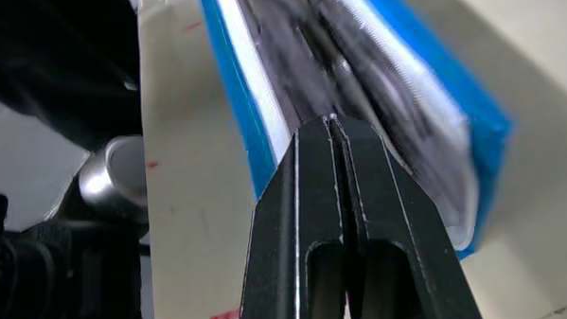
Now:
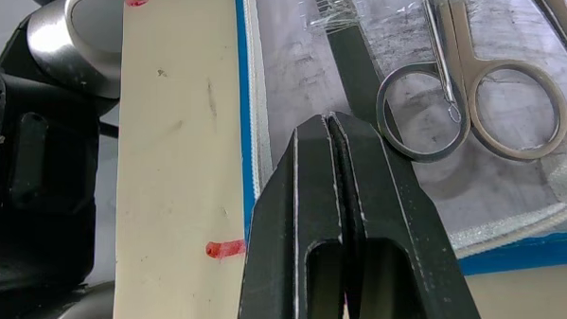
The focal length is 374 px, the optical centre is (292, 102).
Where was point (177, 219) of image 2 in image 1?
[191, 304]
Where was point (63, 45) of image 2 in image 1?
[106, 188]
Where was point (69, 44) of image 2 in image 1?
[110, 185]
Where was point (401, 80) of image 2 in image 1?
hidden
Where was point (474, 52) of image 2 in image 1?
hidden
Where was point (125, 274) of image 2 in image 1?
out of view
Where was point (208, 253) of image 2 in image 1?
out of view
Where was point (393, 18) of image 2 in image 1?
hidden
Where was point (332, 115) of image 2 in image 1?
on the gripper
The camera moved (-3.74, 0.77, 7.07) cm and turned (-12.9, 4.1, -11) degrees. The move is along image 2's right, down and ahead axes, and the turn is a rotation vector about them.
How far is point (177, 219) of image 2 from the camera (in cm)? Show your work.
In image 1: (191, 304)
Lens distortion: small
Without the rotation = (191, 304) rotated by (12.9, -4.1, 11) degrees = (144, 186)
Parallax in x = 144 - 177 = -33 px
Pixels from centre = 144 - 292 = -148 px
Depth = (focal length * move right - pixels from centre * move ahead) / parallax = (374 * (-3.74) - (-148) * 7.07) / (-33) = (-1398.76 - (-1046.36)) / (-33) = -352.4 / (-33) = 10.7 cm
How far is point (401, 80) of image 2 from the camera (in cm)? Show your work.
In image 1: hidden, so can't triangulate
Depth by eye ≈ 10.5 cm
